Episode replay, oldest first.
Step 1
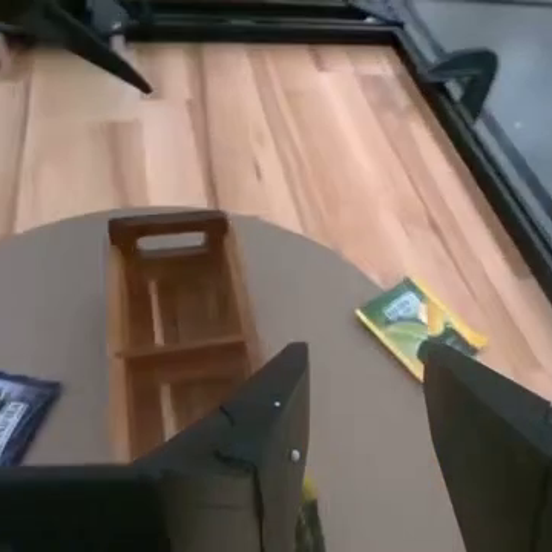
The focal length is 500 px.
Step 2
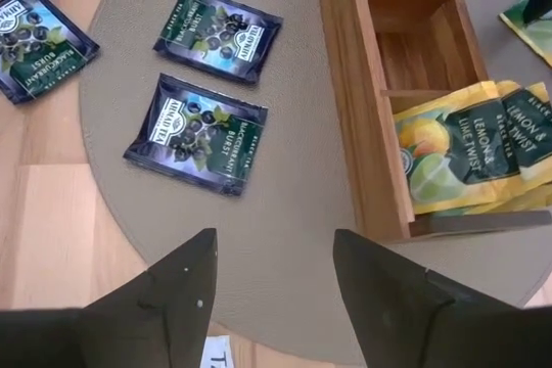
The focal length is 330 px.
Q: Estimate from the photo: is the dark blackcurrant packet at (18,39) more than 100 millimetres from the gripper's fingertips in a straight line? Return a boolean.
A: true
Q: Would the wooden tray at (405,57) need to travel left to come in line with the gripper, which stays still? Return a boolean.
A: true
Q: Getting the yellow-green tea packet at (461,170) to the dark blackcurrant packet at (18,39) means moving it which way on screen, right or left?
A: left
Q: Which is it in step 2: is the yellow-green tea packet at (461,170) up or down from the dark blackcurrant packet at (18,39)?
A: down
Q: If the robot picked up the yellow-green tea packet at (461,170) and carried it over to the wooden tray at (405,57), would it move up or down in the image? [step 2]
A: up
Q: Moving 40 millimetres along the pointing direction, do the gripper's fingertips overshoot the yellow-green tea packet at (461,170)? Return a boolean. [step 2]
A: false
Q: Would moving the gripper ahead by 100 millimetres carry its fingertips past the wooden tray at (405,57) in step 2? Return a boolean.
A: false
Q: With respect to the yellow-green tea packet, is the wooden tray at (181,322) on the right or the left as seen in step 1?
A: left
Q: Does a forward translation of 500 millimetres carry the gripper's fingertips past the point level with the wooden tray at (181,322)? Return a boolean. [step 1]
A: true
